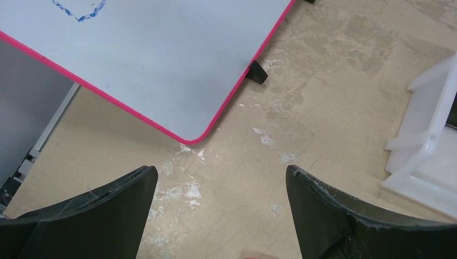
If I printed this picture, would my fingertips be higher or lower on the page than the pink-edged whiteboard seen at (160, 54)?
lower
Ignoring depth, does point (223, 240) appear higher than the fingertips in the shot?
no
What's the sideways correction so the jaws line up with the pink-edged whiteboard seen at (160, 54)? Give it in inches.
2.7 left
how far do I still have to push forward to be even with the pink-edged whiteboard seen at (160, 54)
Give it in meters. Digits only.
0.148
